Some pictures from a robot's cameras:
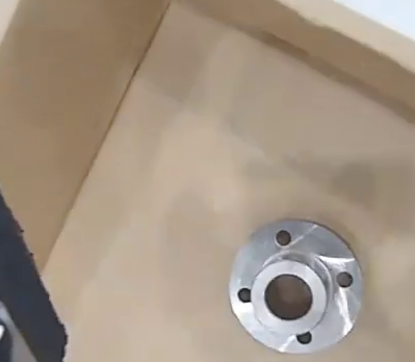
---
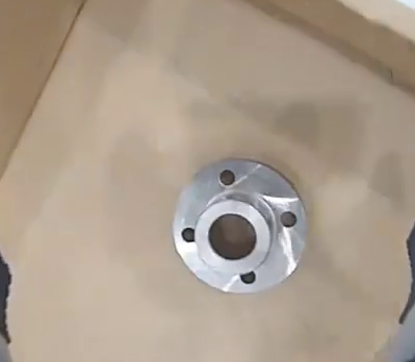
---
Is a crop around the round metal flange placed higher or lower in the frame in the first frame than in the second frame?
Lower
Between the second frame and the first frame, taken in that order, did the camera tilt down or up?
Up
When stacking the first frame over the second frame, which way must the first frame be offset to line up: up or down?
Up
